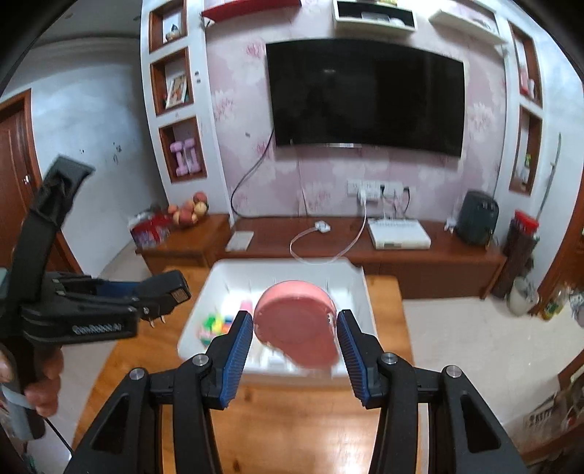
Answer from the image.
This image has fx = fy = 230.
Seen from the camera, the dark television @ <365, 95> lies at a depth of 855 mm.
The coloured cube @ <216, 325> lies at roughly 374 mm from the camera.
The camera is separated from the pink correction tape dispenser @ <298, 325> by 120 mm.
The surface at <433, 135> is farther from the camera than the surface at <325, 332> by 784 mm.
